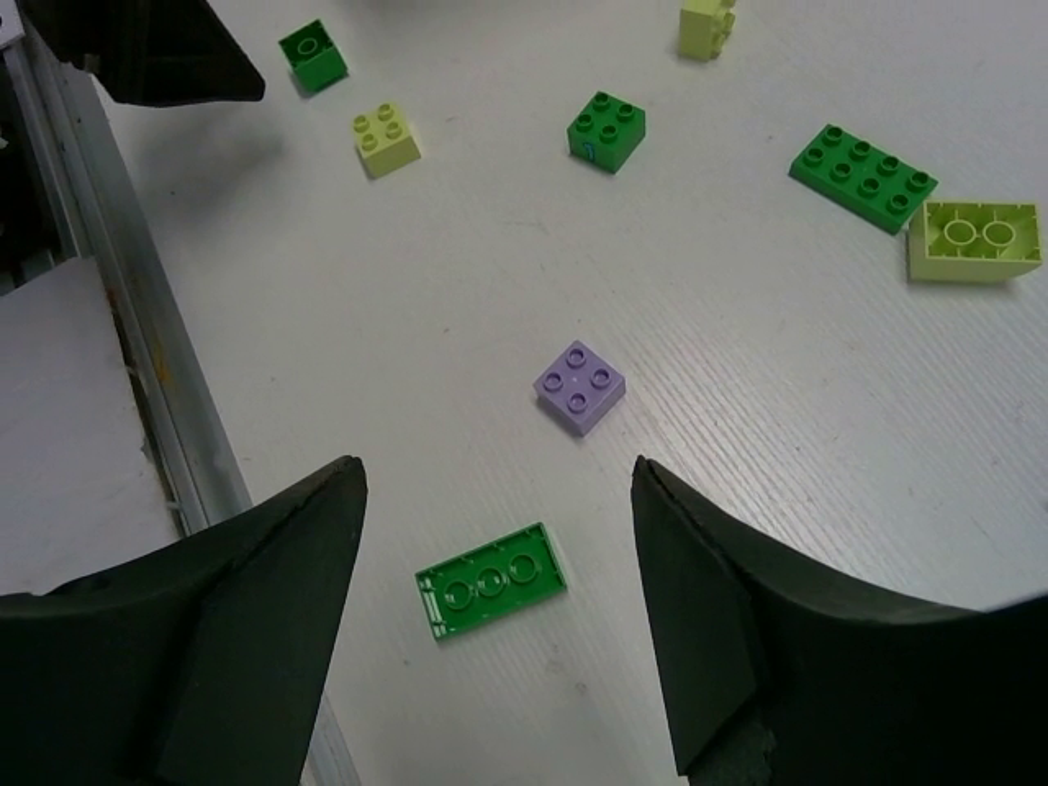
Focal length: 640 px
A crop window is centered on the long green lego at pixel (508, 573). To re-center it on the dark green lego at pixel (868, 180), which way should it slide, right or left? right
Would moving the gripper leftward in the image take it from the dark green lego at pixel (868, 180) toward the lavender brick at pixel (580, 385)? yes
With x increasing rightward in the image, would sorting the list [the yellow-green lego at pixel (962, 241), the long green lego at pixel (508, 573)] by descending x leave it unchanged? yes
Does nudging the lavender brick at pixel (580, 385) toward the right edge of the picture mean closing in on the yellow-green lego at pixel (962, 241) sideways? yes
